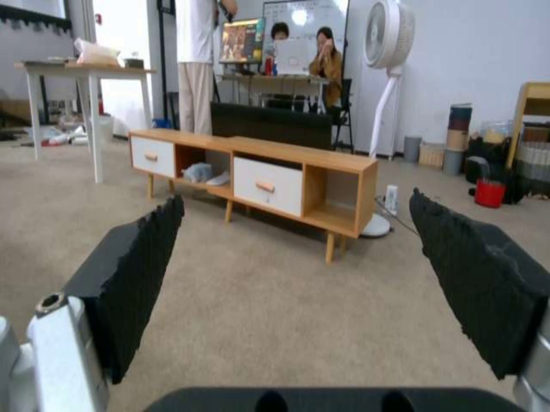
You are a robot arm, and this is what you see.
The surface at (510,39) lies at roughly 3.3 m from the camera.
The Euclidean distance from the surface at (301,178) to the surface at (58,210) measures 1.7 m.
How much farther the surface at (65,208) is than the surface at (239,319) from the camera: 0.8 m.
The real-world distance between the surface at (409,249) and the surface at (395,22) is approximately 0.9 m.
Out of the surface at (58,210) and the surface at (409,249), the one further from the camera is the surface at (58,210).
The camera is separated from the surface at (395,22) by 1.4 m.
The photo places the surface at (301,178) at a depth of 1.4 m.
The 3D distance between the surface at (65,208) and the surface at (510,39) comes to 4.6 m.
